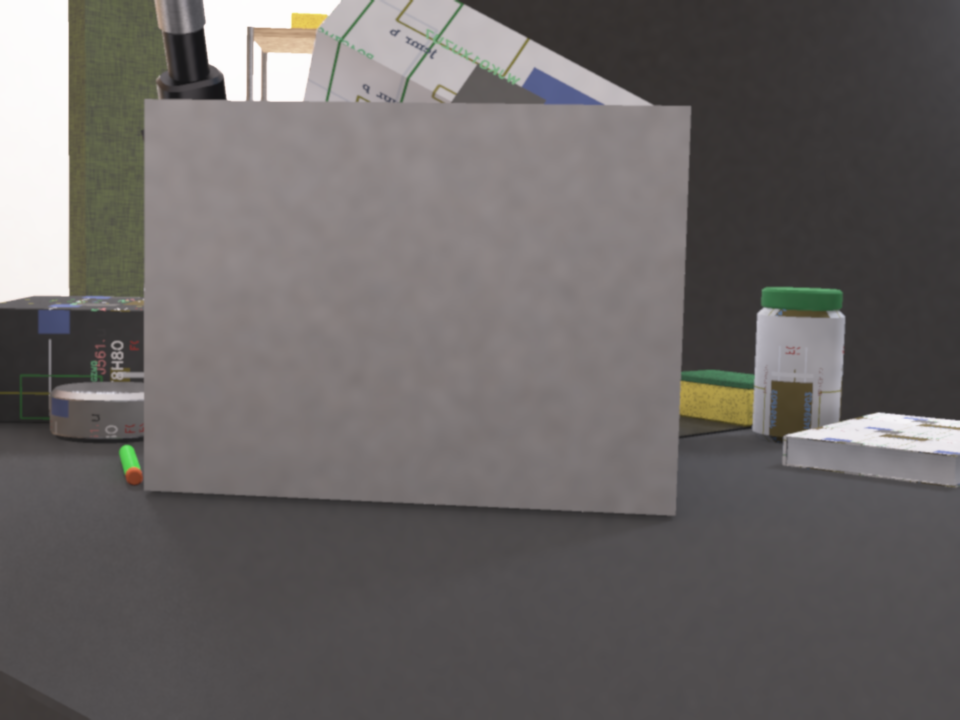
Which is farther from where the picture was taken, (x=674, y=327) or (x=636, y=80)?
(x=636, y=80)

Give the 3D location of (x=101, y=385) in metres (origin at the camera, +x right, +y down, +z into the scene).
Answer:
(-0.278, 0.019, 0.990)

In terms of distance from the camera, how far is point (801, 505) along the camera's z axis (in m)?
0.78

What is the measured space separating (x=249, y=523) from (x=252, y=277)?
140mm

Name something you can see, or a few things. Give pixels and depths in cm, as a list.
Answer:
- jar (798, 361): 100.6 cm
- book (881, 448): 88.1 cm

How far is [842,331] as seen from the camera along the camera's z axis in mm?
1018

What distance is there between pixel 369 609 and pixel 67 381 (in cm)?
55.2

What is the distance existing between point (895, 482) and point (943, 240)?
1.851 feet

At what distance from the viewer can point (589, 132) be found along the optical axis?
2.363 ft

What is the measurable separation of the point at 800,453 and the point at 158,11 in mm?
893

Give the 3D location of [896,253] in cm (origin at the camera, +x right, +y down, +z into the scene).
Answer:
(43.0, -11.0, 139.1)

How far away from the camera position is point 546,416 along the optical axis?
28.99 inches

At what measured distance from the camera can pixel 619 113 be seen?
71.7 centimetres

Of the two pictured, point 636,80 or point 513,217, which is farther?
point 636,80

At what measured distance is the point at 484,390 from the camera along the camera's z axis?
29.10 inches

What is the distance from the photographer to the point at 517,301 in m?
0.73

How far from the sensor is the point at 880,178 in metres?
1.40

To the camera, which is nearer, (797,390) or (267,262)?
(267,262)
